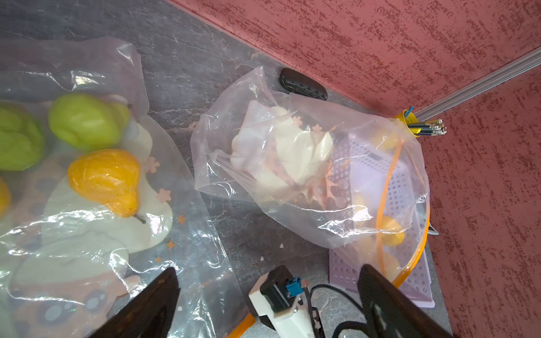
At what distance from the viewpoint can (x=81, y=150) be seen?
261mm

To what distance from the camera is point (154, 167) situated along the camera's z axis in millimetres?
309

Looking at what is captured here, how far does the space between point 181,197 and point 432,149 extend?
3.001ft

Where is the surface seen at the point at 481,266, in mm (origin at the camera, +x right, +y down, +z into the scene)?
(654, 285, 582)

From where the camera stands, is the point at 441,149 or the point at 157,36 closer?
the point at 157,36

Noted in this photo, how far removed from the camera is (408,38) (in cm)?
51.9

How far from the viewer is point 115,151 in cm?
24.6

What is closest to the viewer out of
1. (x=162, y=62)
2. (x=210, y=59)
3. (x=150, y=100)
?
(x=150, y=100)

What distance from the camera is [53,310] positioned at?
0.702 ft

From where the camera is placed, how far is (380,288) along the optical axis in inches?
3.05

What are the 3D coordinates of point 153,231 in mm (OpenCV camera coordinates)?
(-172, 89, 282)

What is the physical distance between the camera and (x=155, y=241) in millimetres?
280

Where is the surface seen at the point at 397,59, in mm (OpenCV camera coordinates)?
(392, -309, 577)

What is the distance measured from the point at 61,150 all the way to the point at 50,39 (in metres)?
0.18

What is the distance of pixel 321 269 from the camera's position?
407 millimetres

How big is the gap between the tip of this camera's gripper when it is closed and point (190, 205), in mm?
259

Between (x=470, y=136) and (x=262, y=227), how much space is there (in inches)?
31.61

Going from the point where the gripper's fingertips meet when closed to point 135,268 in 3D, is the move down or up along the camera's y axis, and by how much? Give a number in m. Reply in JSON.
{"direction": "down", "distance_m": 0.079}

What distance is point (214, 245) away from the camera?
12.51 inches

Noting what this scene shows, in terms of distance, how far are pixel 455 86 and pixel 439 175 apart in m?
0.30

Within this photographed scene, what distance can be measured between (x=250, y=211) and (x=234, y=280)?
111 millimetres

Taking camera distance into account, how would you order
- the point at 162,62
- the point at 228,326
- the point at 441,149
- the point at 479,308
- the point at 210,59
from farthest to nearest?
the point at 441,149, the point at 479,308, the point at 210,59, the point at 162,62, the point at 228,326

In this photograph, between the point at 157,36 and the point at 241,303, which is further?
the point at 157,36

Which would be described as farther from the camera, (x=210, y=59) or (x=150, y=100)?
(x=210, y=59)

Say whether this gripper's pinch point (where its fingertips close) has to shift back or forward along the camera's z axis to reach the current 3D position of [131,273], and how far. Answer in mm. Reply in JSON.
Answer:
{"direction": "forward", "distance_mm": 161}

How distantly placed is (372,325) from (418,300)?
473 mm

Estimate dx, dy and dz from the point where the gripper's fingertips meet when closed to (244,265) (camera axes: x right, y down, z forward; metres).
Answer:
(-0.042, 0.109, 0.236)
